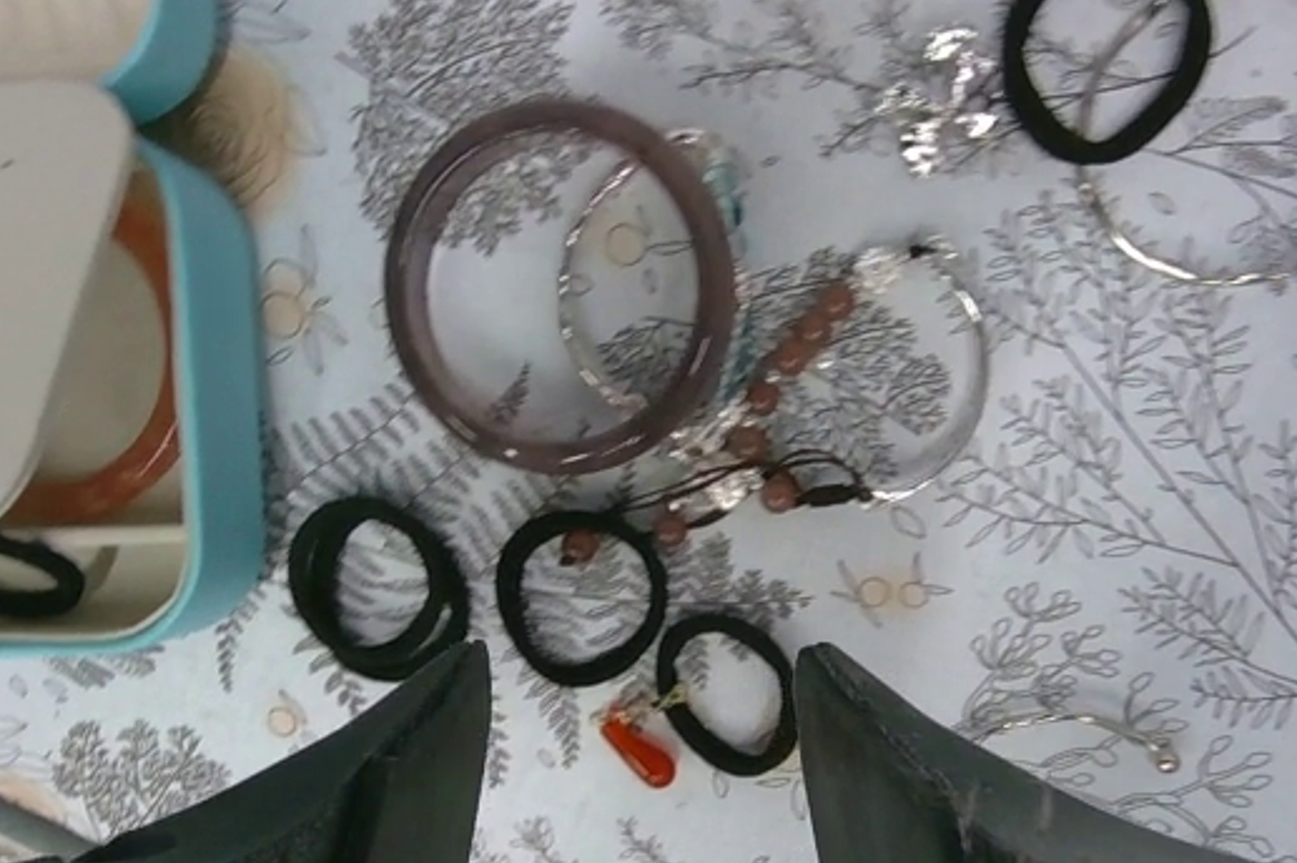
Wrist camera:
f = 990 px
Is the silver charm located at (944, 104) closer to the left or right edge of the photo?
=> Right.
Which half of the frame is the worse place to drop a tool that must not touch the silver charm, right or left?
=> Right.
